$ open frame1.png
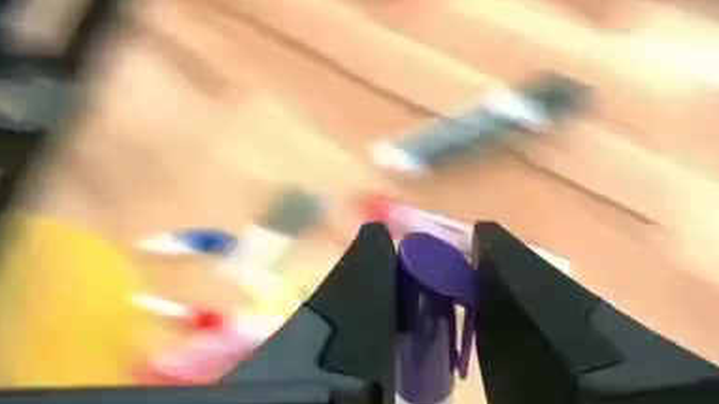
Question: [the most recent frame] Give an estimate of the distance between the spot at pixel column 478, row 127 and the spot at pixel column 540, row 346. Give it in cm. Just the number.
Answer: 29.2

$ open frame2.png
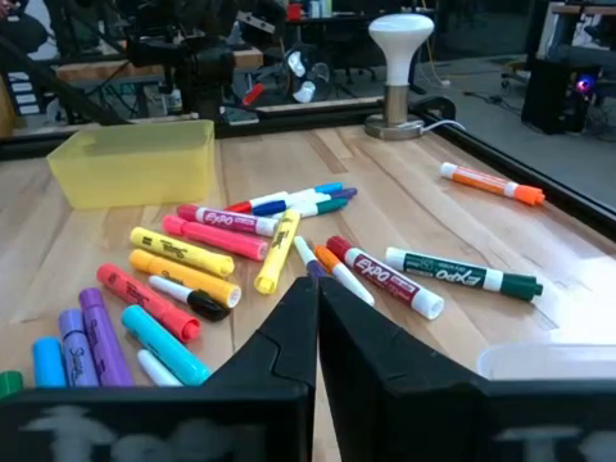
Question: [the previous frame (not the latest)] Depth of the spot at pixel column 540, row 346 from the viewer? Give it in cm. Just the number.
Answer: 6.9

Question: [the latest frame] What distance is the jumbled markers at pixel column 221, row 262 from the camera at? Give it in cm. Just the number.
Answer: 36.2

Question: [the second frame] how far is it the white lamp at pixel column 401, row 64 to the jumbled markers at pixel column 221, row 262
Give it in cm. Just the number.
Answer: 45.3

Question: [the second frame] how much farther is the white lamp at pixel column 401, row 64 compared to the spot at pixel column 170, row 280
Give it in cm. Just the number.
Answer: 29.1

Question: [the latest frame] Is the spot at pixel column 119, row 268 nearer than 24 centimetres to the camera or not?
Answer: Nope.

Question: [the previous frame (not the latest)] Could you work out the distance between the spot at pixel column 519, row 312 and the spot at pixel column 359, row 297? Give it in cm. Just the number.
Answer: 2.0

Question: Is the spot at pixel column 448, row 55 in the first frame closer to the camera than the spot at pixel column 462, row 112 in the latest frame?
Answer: Yep.

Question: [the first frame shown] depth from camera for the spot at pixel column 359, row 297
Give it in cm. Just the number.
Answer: 7.8

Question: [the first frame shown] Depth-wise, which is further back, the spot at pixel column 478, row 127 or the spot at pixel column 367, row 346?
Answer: spot at pixel column 478, row 127

